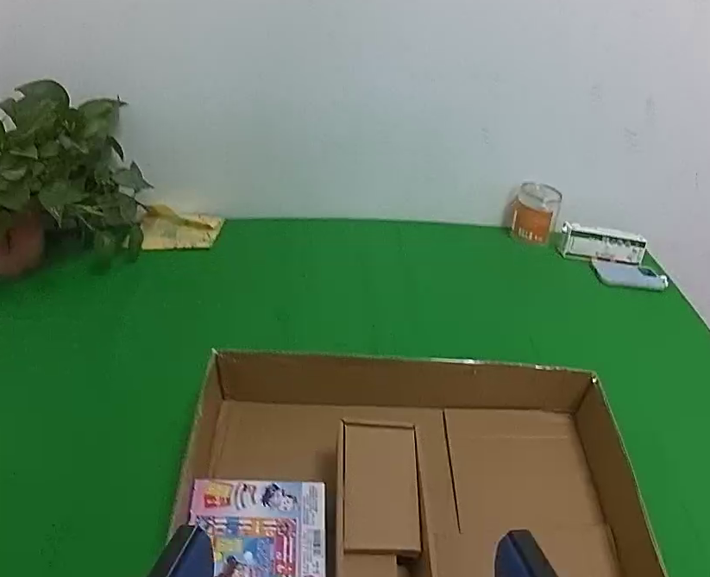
Compared to point (51, 477), how much farther from the lens is point (607, 273), in centimeters?
Estimated 41.9 centimetres.
Compared to point (308, 554), how much farther from the lens is point (289, 297), in centimeters?
Estimated 35.5 centimetres.
Compared to point (210, 444), how much farther from the lens is point (178, 52), in centimeters?
Estimated 28.0 centimetres.
